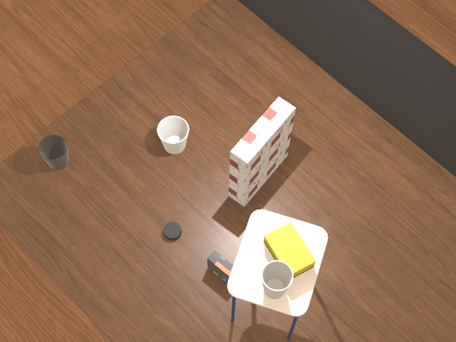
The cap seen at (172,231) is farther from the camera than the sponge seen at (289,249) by 0.34 metres.
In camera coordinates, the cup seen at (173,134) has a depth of 2.18 metres.
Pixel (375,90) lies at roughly 2.16 metres from the camera.
